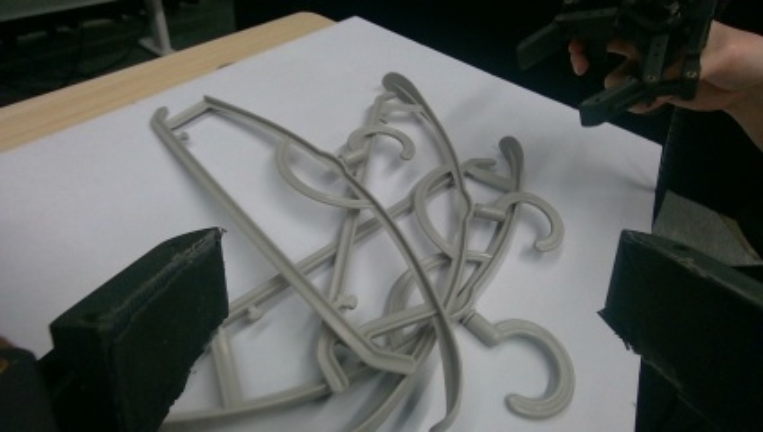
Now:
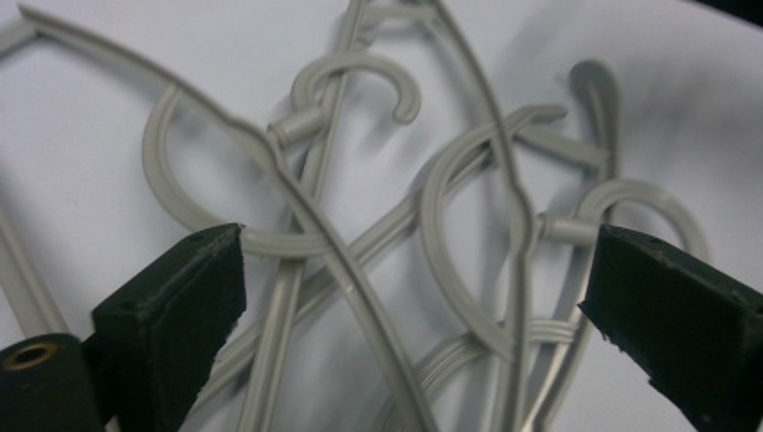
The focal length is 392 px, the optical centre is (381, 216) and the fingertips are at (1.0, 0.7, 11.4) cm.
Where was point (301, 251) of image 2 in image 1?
[359, 205]
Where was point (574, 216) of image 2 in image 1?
[493, 206]
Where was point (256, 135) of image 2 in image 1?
[333, 159]
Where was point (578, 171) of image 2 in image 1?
[501, 192]
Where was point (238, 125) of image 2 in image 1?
[323, 154]
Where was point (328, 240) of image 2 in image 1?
[373, 202]
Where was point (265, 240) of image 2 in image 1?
[339, 200]
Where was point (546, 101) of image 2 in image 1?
[484, 157]
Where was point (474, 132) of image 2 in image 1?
[443, 167]
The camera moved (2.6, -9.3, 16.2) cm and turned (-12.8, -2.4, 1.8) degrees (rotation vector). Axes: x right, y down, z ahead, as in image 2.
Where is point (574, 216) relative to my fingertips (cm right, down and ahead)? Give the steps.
Same point in image 1: (493, 206)
Lens distortion: small
Corrected for the turn = (493, 206) rotated by (12.8, 2.4, -1.8) degrees = (513, 112)
Disparity in y = 112 - 216 = -104 px
Pixels from centre = 112 - 216 = -104 px
Depth = (focal length * move down - pixels from centre * move ahead) / disparity = (392 * (-9.3) - (-104) * 16.2) / (-104) = (-3645.6 - (-1684.8)) / (-104) = -1960.8 / (-104) = 18.9 cm
Right of the camera = (x - centre x) * depth / focal length = (574 - 381) * 18.9 / 392 = 9.3 cm
Down from the camera = (y - centre y) * depth / focal length = (216 - 216) * 18.9 / 392 = 0.0 cm
From the fingertips = (right, down, depth) - fingertips = (9.3, 0.0, 18.9) - (1.0, 0.7, 11.4) = (8.3, -0.7, 7.5) cm
Would closing now pinch that exact spot? no
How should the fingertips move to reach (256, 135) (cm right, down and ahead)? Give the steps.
Same point in image 1: (333, 159)
Lens distortion: small
Corrected for the turn = (333, 159) rotated by (12.8, 2.4, -1.8) degrees = (344, 67)
Disparity in x = 344 - 256 = 88 px
Pixels from centre = 344 - 381 = -37 px
Depth = (focal length * move right - pixels from centre * move ahead) / disparity = (392 * 2.6 - (-37) * 16.2) / 88 = (1019.2 - (-599.4)) / 88 = 1618.6 / 88 = 18.4 cm
Right of the camera = (x - centre x) * depth / focal length = (256 - 381) * 18.4 / 392 = -5.9 cm
Down from the camera = (y - centre y) * depth / focal length = (135 - 216) * 18.4 / 392 = -3.8 cm
From the fingertips = (right, down, depth) - fingertips = (-5.9, -3.8, 18.4) - (1.0, 0.7, 11.4) = (-6.9, -4.5, 7.0) cm
Would closing now pinch that exact spot? no
